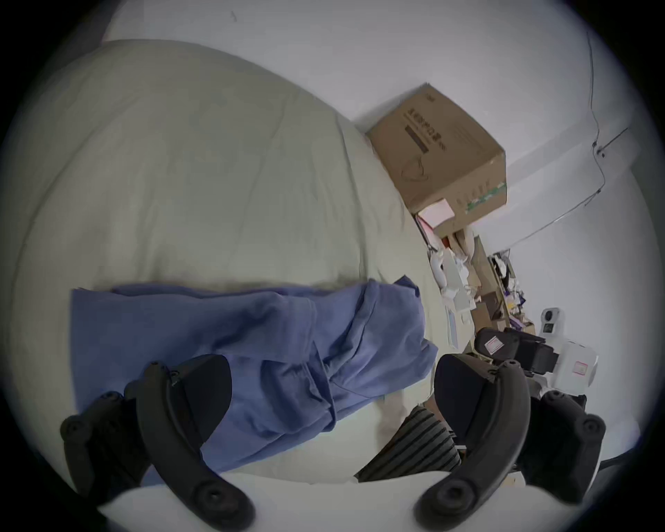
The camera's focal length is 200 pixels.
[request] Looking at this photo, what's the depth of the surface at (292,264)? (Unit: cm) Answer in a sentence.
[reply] The z-distance from the camera to the surface at (292,264) is 23.0 cm.
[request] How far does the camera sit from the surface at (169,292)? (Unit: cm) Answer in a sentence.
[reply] From the viewpoint of this photo, the surface at (169,292) is 12.3 cm away.
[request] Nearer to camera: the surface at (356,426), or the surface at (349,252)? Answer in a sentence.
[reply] From the camera's viewpoint, the closer of the surface at (356,426) and the surface at (349,252) is the surface at (356,426).
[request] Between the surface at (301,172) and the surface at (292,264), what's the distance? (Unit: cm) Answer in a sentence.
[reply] The estimated distance from the surface at (292,264) to the surface at (301,172) is 18.9 cm.
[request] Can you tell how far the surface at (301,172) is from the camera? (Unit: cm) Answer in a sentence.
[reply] The camera is separated from the surface at (301,172) by 32.1 cm.
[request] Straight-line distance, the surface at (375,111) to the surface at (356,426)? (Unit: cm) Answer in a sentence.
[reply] The surface at (356,426) lies at a distance from the surface at (375,111) of about 125.3 cm.
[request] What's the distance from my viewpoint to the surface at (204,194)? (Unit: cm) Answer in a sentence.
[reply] The surface at (204,194) has a depth from the camera of 17.9 cm.
